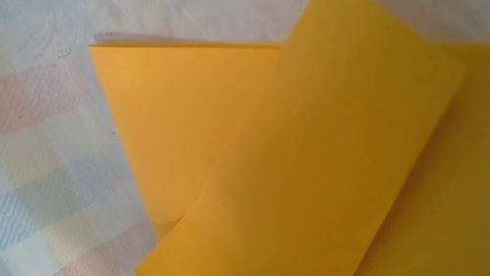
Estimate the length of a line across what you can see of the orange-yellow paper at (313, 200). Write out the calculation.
Real span: about 3.0 cm
Edges: (226, 144), (372, 238)
Span in pixels = sqrt((372 - 226)^2 + (238 - 144)^2) = 174 px
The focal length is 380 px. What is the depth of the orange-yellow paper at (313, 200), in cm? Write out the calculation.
Distance = focal length * real span / span in pixels = 380 * 3.0 / 174 = 6.6 cm
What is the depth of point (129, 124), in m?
0.089
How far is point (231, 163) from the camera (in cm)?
7.1
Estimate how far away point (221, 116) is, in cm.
6.8
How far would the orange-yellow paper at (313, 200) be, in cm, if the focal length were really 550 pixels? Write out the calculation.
Distance = focal length * real span / span in pixels = 550 * 3.0 / 174 = 9.5 cm
